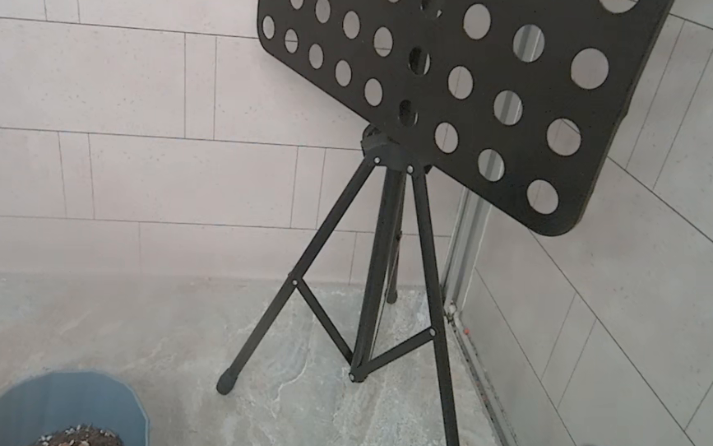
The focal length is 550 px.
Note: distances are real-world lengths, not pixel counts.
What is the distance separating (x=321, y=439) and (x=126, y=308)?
0.977ft

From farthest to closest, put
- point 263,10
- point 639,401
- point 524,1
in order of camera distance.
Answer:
point 263,10 > point 639,401 > point 524,1

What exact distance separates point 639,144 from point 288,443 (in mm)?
436

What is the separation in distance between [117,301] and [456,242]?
18.59 inches

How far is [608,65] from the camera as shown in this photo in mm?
330

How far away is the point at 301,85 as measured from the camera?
681mm

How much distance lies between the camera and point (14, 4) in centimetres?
57.0

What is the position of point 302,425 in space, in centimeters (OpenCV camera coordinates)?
(-6.3, 19.9, 61.8)

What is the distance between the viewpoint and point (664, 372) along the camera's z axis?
49.9cm

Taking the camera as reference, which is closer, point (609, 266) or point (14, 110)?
point (609, 266)

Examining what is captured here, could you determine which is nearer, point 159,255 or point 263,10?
point 263,10

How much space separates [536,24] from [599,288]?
30.1 cm

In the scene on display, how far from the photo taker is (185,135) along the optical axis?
0.686 metres

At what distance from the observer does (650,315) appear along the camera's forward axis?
511mm

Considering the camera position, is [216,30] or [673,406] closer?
[673,406]

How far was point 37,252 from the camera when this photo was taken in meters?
0.732

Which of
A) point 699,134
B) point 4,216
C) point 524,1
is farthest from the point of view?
point 4,216

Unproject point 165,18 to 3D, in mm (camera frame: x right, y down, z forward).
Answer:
(-226, -223, 609)

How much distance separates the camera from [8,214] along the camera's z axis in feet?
2.287

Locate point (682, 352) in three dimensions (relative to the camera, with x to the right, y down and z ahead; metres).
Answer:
(0.256, 0.092, 0.480)

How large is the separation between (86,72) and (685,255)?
0.635 meters

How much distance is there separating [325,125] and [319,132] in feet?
0.040

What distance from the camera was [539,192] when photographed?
15.71 inches
